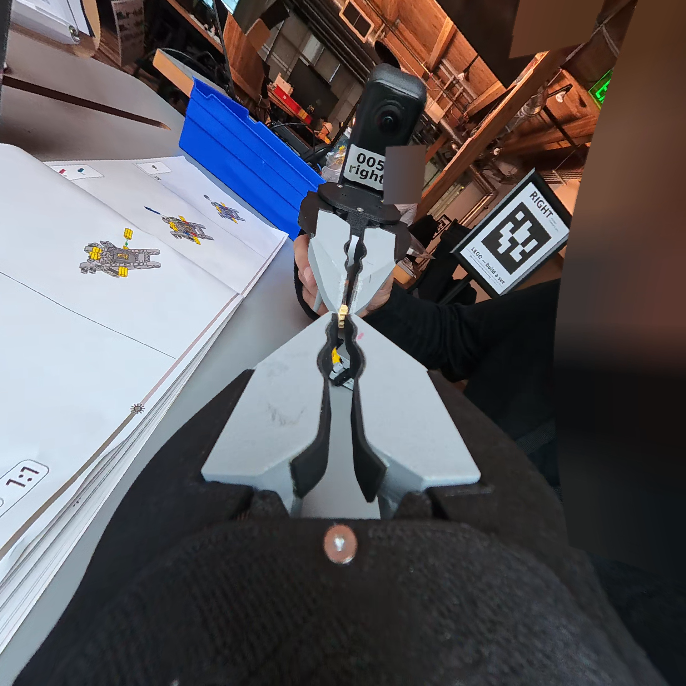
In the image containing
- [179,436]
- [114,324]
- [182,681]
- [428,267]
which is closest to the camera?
[182,681]

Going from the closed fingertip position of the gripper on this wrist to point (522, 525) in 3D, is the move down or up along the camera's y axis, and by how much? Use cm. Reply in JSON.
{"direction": "down", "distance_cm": 5.0}

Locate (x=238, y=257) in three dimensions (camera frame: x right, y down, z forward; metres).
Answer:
(-0.127, -0.104, 0.351)

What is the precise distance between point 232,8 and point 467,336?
728.5 centimetres

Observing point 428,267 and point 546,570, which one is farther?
point 428,267

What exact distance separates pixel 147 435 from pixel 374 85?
0.257 metres

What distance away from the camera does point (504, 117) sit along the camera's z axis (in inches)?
124.69

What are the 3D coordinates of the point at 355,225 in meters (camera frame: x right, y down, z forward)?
(0.010, -0.095, 0.233)

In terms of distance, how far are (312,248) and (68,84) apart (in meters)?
0.480

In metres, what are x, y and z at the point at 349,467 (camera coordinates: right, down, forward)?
(0.006, 0.104, 0.239)

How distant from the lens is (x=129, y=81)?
56.2 centimetres

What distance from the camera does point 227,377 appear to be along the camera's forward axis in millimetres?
220

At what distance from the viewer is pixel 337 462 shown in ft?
0.767

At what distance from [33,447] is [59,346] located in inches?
2.28

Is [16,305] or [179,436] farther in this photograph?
[16,305]

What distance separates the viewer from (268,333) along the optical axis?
0.962 ft

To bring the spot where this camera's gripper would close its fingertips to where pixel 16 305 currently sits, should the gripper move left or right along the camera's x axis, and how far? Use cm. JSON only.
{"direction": "left", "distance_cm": 17.5}

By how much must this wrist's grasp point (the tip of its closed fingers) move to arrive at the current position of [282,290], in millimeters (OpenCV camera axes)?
(-79, -53, 224)

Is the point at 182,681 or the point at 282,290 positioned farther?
the point at 282,290

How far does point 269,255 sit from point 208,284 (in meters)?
0.173

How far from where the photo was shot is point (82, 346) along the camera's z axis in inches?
6.38

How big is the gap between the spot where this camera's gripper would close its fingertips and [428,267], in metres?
1.559

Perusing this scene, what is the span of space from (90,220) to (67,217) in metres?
0.014

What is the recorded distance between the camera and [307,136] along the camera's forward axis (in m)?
4.561

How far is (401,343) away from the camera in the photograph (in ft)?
1.422

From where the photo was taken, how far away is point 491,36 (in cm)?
296.3

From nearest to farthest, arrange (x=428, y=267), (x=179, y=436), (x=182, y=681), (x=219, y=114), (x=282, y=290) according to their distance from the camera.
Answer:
(x=182, y=681), (x=179, y=436), (x=282, y=290), (x=219, y=114), (x=428, y=267)
